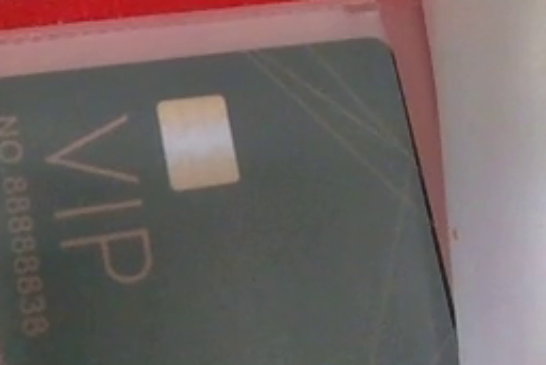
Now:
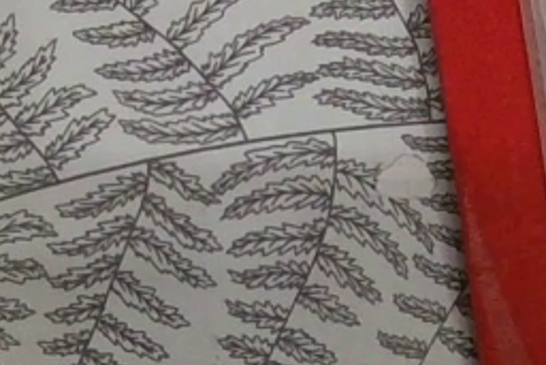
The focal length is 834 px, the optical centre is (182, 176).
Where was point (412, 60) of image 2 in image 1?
out of view
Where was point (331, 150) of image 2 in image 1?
out of view
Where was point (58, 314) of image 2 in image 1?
out of view
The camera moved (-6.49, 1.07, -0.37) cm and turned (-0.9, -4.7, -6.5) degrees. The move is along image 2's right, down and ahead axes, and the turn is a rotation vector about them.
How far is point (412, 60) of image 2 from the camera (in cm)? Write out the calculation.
Match in image 1: out of view, so can't triangulate
Estimated depth ≈ 11.1 cm
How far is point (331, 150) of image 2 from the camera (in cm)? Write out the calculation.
Match in image 1: out of view, so can't triangulate
Estimated depth ≈ 10.9 cm
